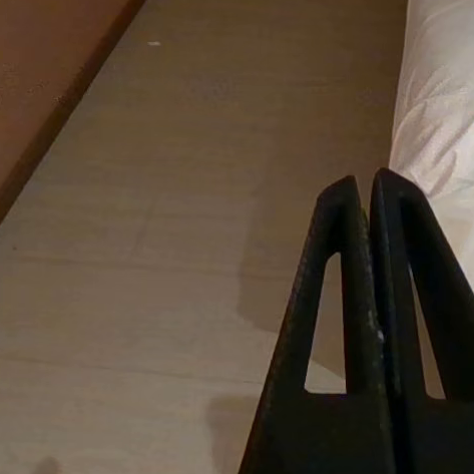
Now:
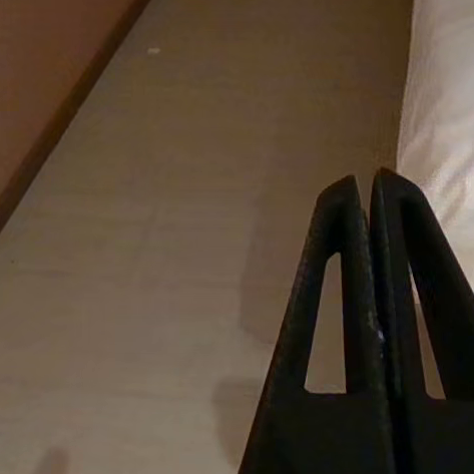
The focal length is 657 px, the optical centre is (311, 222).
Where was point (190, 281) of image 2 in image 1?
[190, 266]
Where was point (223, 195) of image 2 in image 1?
[222, 184]
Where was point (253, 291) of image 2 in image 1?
[251, 276]
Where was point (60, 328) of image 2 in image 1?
[62, 311]
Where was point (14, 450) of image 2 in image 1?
[18, 428]
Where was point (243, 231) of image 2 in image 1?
[241, 219]
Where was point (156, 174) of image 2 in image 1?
[156, 164]
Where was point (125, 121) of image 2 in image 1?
[125, 113]
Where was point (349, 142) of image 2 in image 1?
[345, 133]
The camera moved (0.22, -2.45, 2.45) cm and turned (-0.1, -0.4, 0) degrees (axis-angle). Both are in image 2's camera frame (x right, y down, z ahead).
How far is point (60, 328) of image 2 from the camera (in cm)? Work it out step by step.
Match in image 1: (62, 311)
Lens distortion: small
Without the rotation = (62, 311) rotated by (0.1, 0.4, 0) degrees = (67, 310)
Shift in y = 310 − 328 = -18 px
Pixels from centre = 310 − 222 = 88 px
Depth = (focal length × move down − pixels from centre × move ahead) / shift = (657 × (-2.45) − 88 × 2.45) / (-18) = (-1609.65 − 215.6) / (-18) = -1825.25 / (-18) = 101.4 cm
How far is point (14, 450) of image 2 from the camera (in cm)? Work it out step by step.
Match in image 1: (18, 428)
Lens distortion: small
Without the rotation = (18, 428) rotated by (0.1, 0.4, 0) degrees = (24, 426)
Shift in y = 426 − 450 = -24 px
Pixels from centre = 426 − 222 = 204 px
Depth = (focal length × move down − pixels from centre × move ahead) / shift = (657 × (-2.45) − 204 × 2.45) / (-24) = (-1609.65 − 499.8) / (-24) = -2109.45 / (-24) = 87.9 cm
